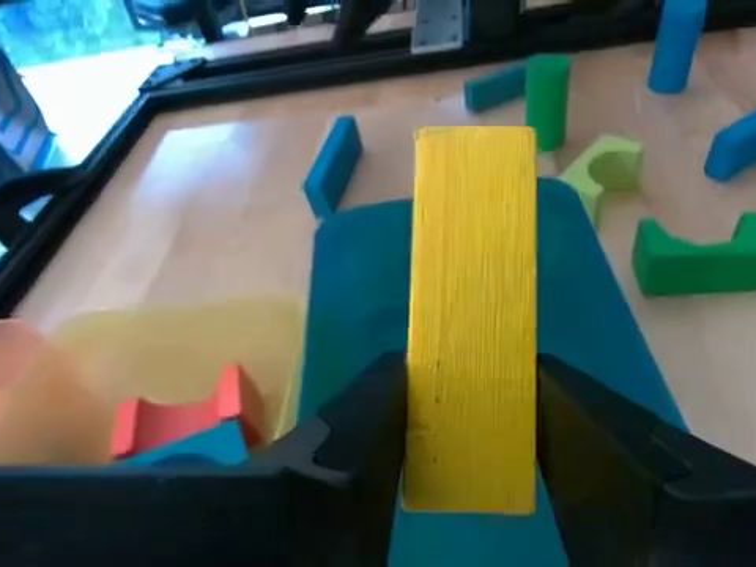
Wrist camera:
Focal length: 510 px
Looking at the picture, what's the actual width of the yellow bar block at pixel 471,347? About 0.024 metres.
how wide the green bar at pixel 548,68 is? About 0.027 metres.
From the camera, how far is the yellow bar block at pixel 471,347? About 0.098 metres.
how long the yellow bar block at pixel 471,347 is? About 0.074 metres.
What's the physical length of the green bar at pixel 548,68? About 0.064 metres.
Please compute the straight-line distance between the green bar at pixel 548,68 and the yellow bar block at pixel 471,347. About 0.300 metres.
